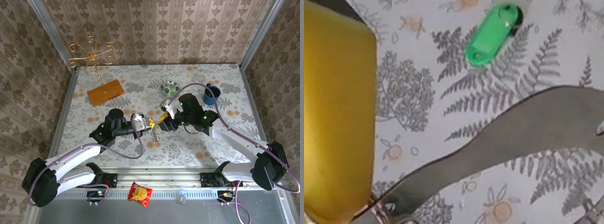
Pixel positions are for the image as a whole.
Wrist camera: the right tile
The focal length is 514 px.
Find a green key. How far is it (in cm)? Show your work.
Location: (493, 33)
Endpoints: (471, 66), (514, 4)
Apparent size = √((514 - 471)² + (66 - 4)²) = 75 px
True size ≈ 5.1 cm
Distance = focal length · true size / apparent size = 514 · 5.1 / 75 = 35.0 cm
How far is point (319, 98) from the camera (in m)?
0.083
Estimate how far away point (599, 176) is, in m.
0.282
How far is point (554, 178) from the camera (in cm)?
28.9
